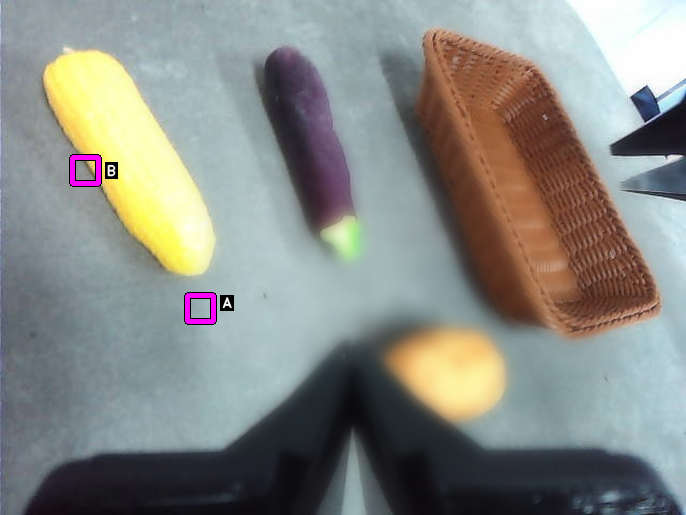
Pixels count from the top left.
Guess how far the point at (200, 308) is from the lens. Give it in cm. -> The camera is 26.8 centimetres from the point at (200, 308).
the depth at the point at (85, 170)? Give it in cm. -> Roughly 26.6 centimetres.
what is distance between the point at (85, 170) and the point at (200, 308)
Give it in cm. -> Somewhere around 9.8 centimetres.
